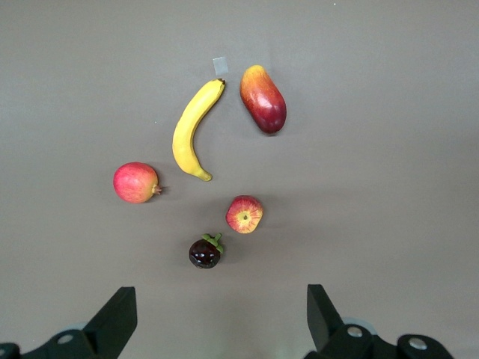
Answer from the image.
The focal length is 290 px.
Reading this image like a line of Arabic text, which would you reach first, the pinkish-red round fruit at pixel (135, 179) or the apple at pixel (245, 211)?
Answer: the apple
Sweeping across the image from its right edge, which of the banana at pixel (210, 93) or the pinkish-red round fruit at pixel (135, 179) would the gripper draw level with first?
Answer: the banana
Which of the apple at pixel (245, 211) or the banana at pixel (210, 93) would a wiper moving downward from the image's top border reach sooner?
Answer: the banana
